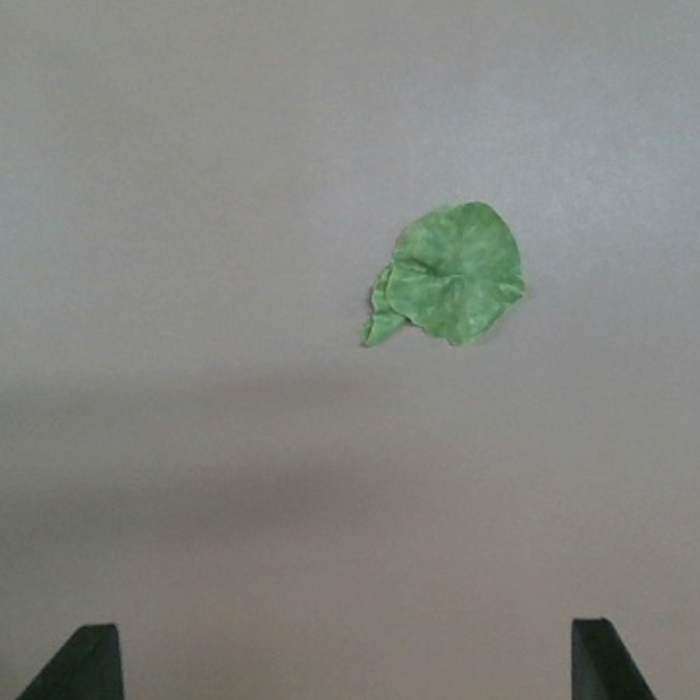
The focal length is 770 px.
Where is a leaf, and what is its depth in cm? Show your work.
Position in the image: (455, 271)
Endpoints: (427, 331), (491, 208)
Apparent size = sqrt((491 - 427)^2 + (331 - 208)^2) = 139 px
Actual size: about 10.9 cm
Distance from the camera = focal length * actual size / apparent size = 770 * 10.9 / 139 = 60.4 cm
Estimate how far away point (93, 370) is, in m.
0.625
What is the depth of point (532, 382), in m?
0.620
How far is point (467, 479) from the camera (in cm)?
63.1
